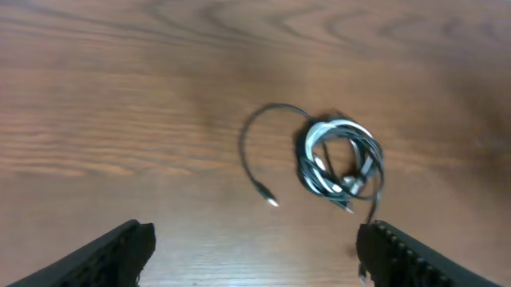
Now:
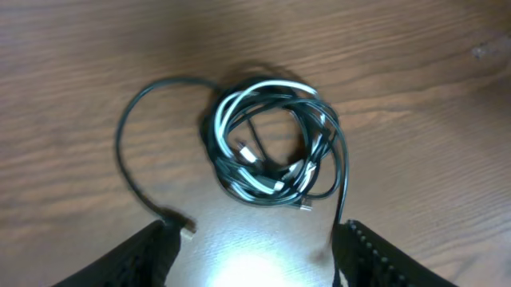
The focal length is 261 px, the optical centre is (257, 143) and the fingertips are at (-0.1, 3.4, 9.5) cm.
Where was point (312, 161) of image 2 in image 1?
[361, 179]
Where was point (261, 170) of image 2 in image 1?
[326, 175]
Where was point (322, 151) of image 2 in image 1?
[369, 173]
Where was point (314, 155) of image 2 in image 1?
[363, 174]
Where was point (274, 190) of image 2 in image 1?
[332, 190]
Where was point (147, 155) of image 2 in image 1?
[257, 147]
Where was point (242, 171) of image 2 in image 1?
[316, 172]
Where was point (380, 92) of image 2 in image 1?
[408, 150]
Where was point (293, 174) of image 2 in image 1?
[348, 184]
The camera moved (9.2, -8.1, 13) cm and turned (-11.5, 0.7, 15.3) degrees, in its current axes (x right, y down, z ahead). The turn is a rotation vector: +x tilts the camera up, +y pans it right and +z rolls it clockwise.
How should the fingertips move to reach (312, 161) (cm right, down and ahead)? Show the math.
Same point in image 1: (361, 179)
Lens distortion: small
Without the rotation = (361, 179) rotated by (11.5, -0.7, -15.3) degrees = (356, 99)
Shift in y = 99 - 161 = -62 px
Pixels from centre = 99 - 143 = -44 px
Depth = (focal length * move down - pixels from centre * move ahead) / shift = (261 * (-8.1) - (-44) * 13) / (-62) = (-2114.1 - (-572)) / (-62) = -1542.1 / (-62) = 24.9 cm
Right of the camera = (x - centre x) * depth / focal length = (312 - 257) * 24.9 / 261 = 5.2 cm
Down from the camera = (y - centre y) * depth / focal length = (161 - 143) * 24.9 / 261 = 1.7 cm
From the fingertips = (right, down, depth) - fingertips = (5.2, 1.7, 24.9) - (-0.1, 3.4, 9.5) = (5.3, -1.7, 15.4) cm
Between the fingers? no
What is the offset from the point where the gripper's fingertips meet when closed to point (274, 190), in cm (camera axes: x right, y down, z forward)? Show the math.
Same point in image 1: (332, 190)
Lens distortion: small
Without the rotation = (332, 190) rotated by (11.5, -0.7, -15.3) degrees = (331, 117)
Shift in y = 117 - 190 = -73 px
Pixels from centre = 117 - 143 = -26 px
Depth = (focal length * move down - pixels from centre * move ahead) / shift = (261 * (-8.1) - (-26) * 13) / (-73) = (-2114.1 - (-338)) / (-73) = -1776.1 / (-73) = 24.3 cm
Right of the camera = (x - centre x) * depth / focal length = (274 - 257) * 24.3 / 261 = 1.6 cm
Down from the camera = (y - centre y) * depth / focal length = (190 - 143) * 24.3 / 261 = 4.4 cm
From the fingertips = (right, down, depth) - fingertips = (1.6, 4.4, 24.3) - (-0.1, 3.4, 9.5) = (1.7, 1.0, 14.8) cm
Between the fingers? no
